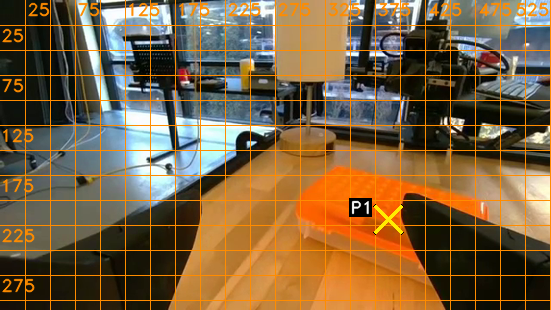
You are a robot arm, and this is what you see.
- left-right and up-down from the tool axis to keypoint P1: right 114 mm and down 117 mm
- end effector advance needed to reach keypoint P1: 175 mm
